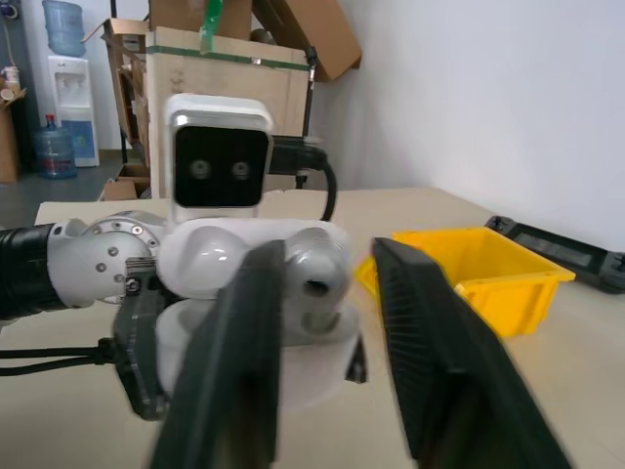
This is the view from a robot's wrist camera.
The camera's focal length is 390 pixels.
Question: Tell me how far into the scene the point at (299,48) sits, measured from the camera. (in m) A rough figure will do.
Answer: 1.13 m

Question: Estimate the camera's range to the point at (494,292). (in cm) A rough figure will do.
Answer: 36 cm

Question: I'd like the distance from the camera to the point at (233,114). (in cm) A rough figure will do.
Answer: 17 cm

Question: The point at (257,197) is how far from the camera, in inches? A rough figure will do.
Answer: 7 in

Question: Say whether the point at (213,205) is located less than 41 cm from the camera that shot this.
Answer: yes

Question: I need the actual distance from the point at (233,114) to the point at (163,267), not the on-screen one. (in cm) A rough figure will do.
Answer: 7 cm

